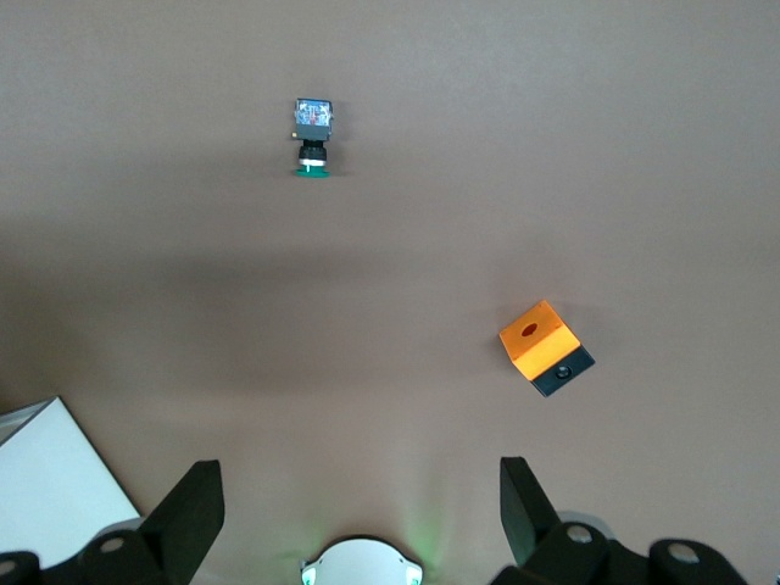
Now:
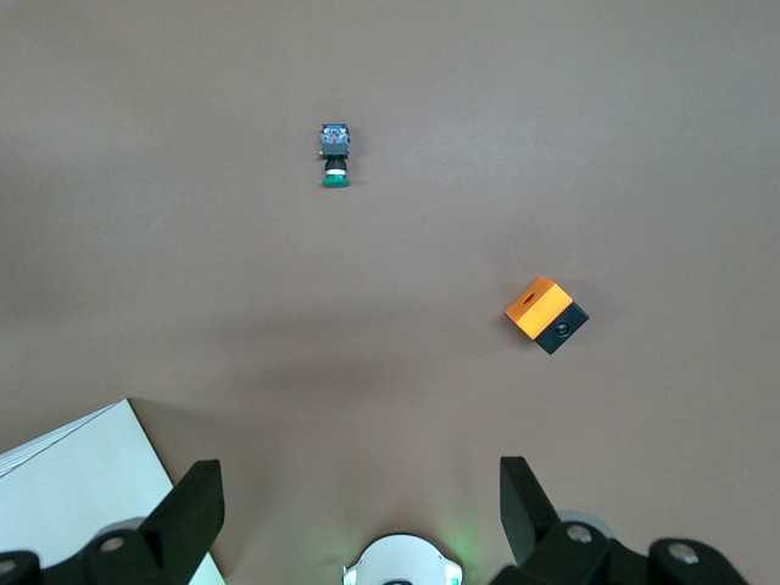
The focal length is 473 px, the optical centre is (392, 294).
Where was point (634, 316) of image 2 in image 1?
[638, 347]
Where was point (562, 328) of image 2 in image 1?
[563, 371]
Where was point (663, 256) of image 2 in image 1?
[683, 288]
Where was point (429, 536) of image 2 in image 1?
[392, 540]
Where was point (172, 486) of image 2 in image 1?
[117, 486]
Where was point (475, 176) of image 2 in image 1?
[485, 177]
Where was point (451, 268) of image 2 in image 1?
[443, 283]
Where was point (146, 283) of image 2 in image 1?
[73, 271]
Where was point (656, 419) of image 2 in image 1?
[638, 447]
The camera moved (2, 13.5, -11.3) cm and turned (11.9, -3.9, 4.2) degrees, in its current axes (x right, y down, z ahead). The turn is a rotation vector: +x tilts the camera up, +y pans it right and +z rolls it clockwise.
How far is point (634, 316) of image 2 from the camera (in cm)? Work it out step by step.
Match in image 1: (638, 347)
Lens distortion: small
With the camera's turn undone = (638, 347) rotated by (-11.9, 3.9, -4.2) degrees = (700, 433)
Disparity in y = 433 - 316 = 117 px
Pixels from centre = 433 - 294 = 139 px
Depth = (focal length * move down - pixels from centre * move ahead) / disparity = (473 * 13.5 - 139 * (-11.3)) / 117 = (6385.5 - (-1570.7)) / 117 = 7956.2 / 117 = 68.0 cm
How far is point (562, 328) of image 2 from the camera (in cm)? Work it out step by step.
Match in image 1: (563, 371)
Lens distortion: small
With the camera's turn undone = (563, 371) rotated by (-11.9, 3.9, -4.2) degrees = (621, 465)
Disparity in y = 465 - 328 = 137 px
Pixels from centre = 465 - 294 = 171 px
Depth = (focal length * move down - pixels from centre * move ahead) / disparity = (473 * 13.5 - 171 * (-11.3)) / 137 = (6385.5 - (-1932.3)) / 137 = 8317.8 / 137 = 60.7 cm
